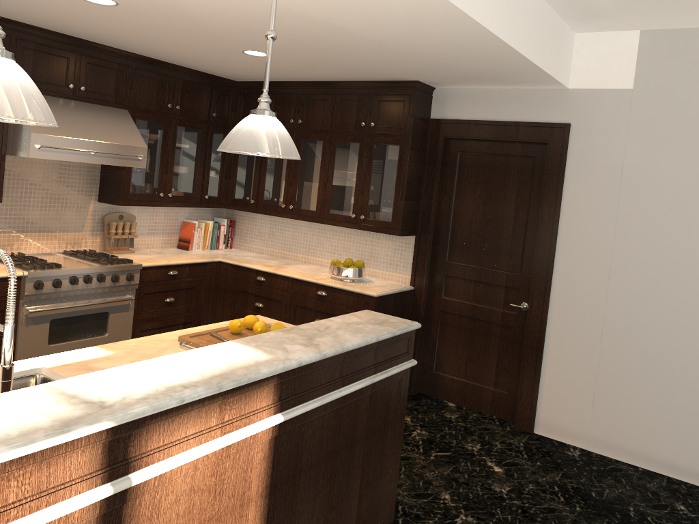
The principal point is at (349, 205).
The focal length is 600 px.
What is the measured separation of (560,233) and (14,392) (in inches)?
149

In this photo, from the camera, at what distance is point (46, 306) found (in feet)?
13.8

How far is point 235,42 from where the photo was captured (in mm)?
4073

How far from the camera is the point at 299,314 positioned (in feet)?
16.6

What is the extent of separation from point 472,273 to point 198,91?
2.94 meters

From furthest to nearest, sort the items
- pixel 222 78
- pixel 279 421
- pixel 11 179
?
pixel 222 78 > pixel 11 179 > pixel 279 421

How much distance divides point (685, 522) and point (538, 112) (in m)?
2.80

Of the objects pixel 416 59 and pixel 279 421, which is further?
pixel 416 59

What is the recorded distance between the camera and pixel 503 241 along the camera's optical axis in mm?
4798

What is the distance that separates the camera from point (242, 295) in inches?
213

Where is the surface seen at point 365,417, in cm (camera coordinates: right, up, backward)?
(7, -93, -265)

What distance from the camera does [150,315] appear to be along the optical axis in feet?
16.3

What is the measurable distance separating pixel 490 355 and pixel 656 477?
1368 millimetres

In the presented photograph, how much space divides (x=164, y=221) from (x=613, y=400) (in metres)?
4.10

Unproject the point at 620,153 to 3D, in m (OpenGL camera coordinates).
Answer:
(1.91, 0.36, -4.25)

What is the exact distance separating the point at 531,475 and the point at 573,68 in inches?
112

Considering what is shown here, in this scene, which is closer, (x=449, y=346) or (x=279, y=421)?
(x=279, y=421)

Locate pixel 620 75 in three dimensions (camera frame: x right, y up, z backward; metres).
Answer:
(1.92, 0.92, -4.26)

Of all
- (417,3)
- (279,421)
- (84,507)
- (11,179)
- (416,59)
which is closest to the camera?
(84,507)

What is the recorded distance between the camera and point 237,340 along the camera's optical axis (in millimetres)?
2307

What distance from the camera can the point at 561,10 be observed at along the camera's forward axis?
3948 mm

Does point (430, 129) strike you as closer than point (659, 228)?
No

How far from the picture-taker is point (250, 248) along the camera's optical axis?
6.16 metres
